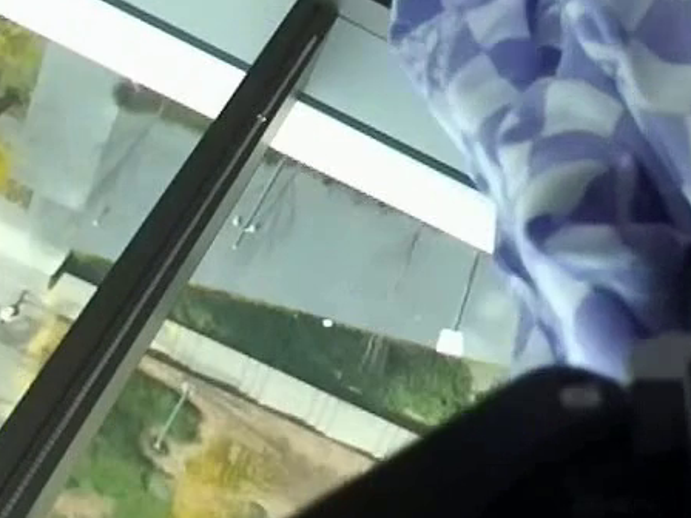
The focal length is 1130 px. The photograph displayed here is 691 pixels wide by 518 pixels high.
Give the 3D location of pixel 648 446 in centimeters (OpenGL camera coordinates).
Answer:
(3.2, -2.0, -11.9)

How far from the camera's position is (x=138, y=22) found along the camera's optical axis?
5.979ft

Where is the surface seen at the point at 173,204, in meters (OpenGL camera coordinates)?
(-0.186, 0.063, -1.305)

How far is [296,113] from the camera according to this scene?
1834 millimetres

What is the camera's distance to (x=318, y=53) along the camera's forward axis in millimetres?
1675

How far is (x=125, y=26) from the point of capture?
72.22 inches

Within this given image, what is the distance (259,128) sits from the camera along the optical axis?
4.739 feet

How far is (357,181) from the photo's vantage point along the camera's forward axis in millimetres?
1894

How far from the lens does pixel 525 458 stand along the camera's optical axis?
10.8 cm

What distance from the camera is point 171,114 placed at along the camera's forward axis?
188.3 centimetres

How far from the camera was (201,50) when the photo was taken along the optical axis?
1.82 metres
